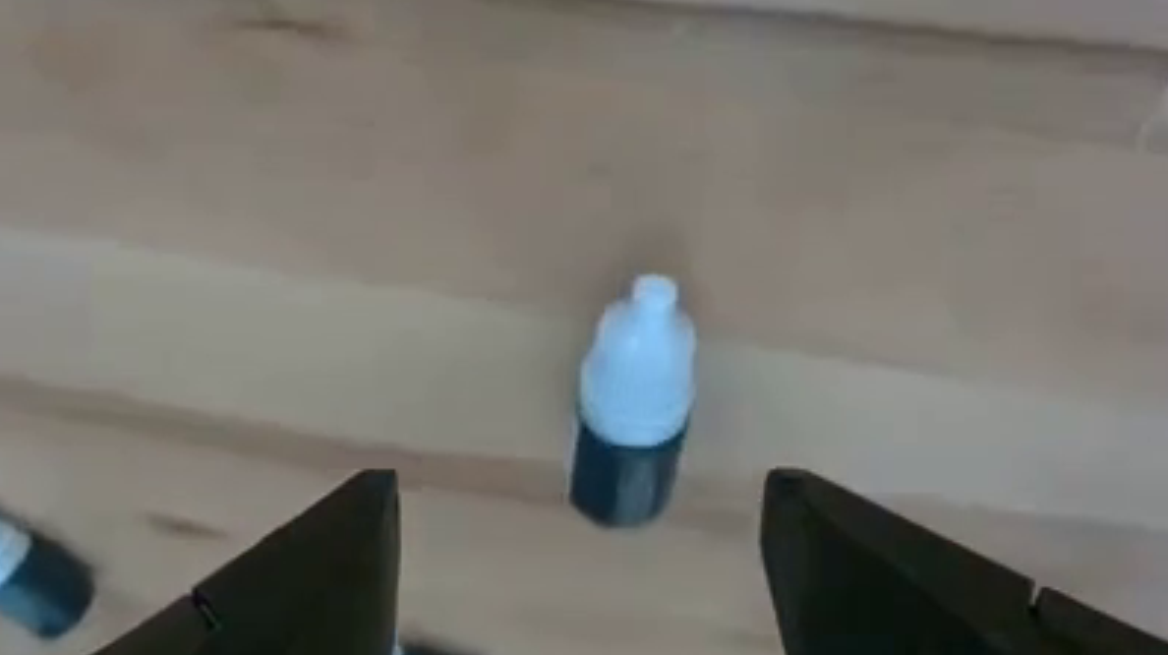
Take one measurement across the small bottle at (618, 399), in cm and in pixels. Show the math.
True size ≈ 1.7 cm
Opposite edges: (578, 395), (689, 407)
Size in pixels = √((689 - 578)² + (407 - 395)²) = 112 px
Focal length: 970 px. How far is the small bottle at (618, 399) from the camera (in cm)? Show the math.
Distance = focal length × true size / size in pixels = 970 × 1.7 / 112 = 14.7 cm
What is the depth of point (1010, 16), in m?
0.108
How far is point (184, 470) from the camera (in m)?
0.212
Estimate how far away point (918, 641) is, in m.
0.077
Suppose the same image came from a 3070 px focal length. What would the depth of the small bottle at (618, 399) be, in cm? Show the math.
Distance = focal length × true size / size in pixels = 3070 × 1.7 / 112 = 46.6 cm
